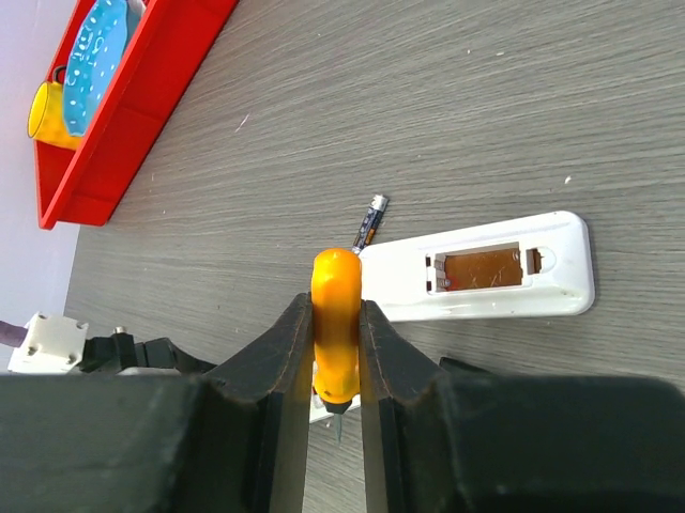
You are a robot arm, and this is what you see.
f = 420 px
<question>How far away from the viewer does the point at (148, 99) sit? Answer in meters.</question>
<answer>It's 0.482 meters away.</answer>
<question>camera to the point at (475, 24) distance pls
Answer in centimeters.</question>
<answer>The point at (475, 24) sits about 25.9 centimeters away.</answer>
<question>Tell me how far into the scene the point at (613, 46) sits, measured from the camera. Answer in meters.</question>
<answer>It's about 0.206 meters away.</answer>
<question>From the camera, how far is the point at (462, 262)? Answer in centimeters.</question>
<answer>Somewhere near 22.7 centimeters.</answer>
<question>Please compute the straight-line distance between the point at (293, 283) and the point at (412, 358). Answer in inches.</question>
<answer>They're about 9.6 inches apart.</answer>
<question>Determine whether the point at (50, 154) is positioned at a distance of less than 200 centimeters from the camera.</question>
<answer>Yes.</answer>
